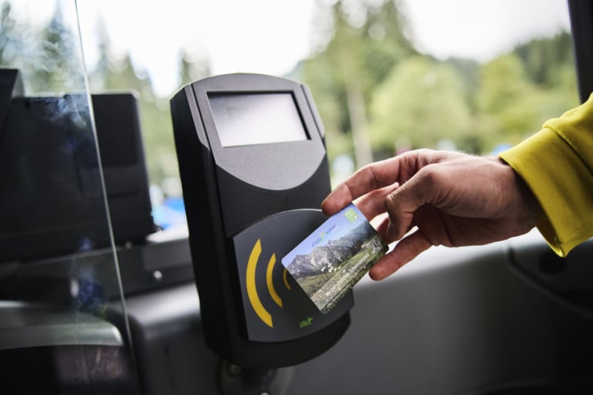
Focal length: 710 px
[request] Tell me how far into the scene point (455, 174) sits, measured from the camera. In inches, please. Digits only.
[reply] 25.4
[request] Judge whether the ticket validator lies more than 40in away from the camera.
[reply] No.
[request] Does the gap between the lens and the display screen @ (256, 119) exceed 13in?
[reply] Yes.
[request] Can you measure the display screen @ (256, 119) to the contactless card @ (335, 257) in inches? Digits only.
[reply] 6.1
